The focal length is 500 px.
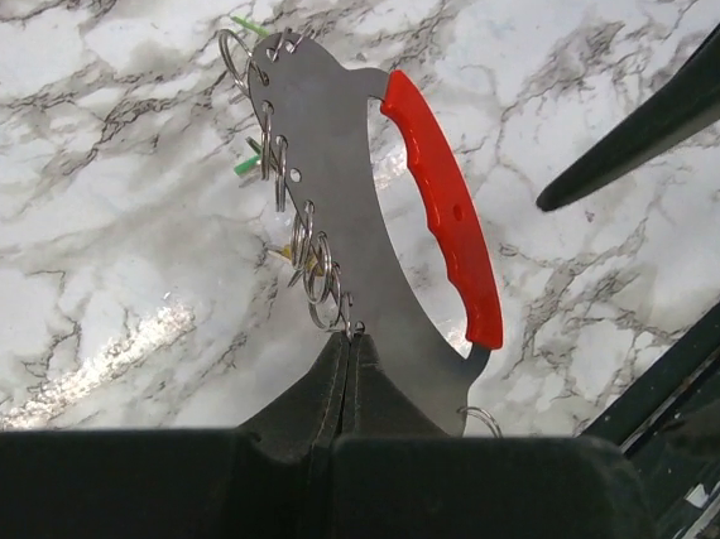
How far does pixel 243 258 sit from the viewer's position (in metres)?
0.27

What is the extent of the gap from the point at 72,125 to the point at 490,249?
246mm

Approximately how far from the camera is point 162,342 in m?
0.26

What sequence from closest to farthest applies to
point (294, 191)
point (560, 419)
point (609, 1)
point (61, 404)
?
point (294, 191), point (61, 404), point (560, 419), point (609, 1)

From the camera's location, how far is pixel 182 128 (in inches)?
10.89

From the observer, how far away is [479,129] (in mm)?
321

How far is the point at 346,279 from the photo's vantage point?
15.1 centimetres

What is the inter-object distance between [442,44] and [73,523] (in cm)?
34.2

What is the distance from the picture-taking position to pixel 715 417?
0.331 feet

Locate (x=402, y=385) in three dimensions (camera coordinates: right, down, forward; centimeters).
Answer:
(1.4, 3.9, 16.3)

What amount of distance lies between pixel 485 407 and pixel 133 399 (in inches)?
7.77

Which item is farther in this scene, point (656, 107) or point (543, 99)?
point (543, 99)

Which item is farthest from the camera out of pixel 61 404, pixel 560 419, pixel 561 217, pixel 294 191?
pixel 561 217

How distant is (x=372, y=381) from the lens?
0.10m

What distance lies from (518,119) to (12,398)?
331mm

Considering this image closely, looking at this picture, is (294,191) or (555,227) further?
(555,227)

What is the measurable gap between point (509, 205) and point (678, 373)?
0.561ft

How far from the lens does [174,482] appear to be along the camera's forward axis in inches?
1.25

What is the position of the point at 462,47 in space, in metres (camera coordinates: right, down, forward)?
(0.068, -0.146, 0.327)

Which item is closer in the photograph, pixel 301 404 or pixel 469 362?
pixel 301 404

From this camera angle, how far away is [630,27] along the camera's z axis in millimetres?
364

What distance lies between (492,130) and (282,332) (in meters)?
0.19

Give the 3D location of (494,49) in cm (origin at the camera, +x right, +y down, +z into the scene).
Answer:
(9.1, -14.8, 33.2)
